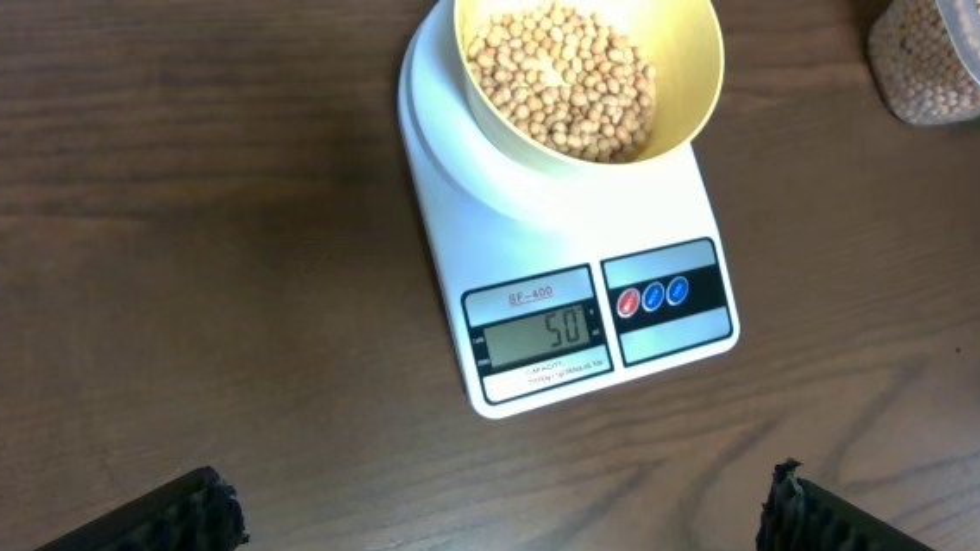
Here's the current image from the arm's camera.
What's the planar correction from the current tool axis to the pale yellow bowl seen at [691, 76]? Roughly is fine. 9 cm to the right, then 6 cm up
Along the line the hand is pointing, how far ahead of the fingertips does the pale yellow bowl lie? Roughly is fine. about 21 cm
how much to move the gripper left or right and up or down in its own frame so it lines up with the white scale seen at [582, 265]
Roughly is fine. 4 cm to the right, then 3 cm down
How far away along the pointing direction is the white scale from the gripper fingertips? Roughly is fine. about 19 cm
